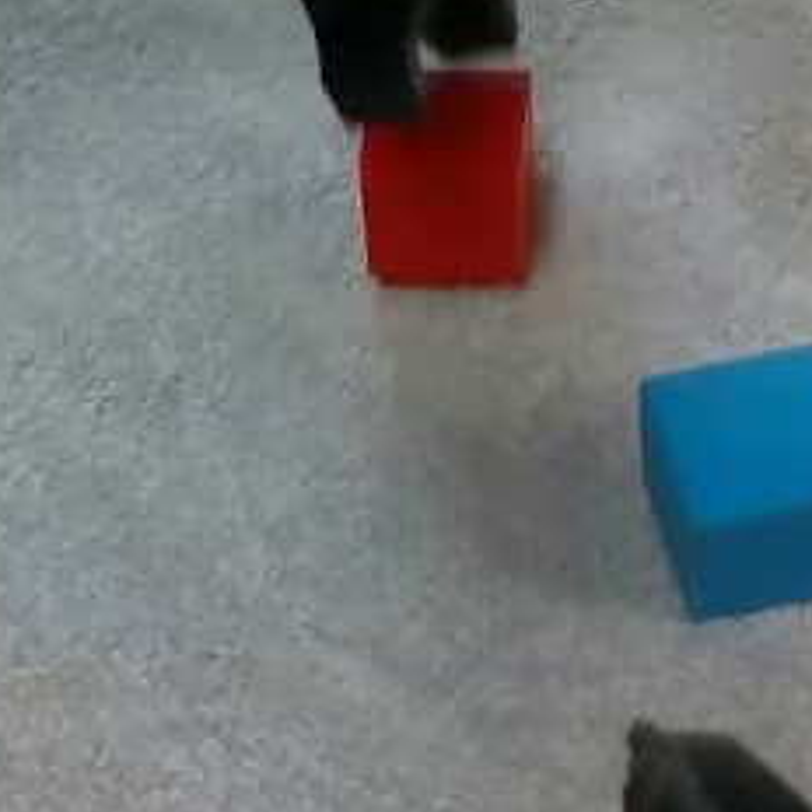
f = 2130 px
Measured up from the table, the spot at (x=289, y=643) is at 0 cm.
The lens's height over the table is 42 cm.
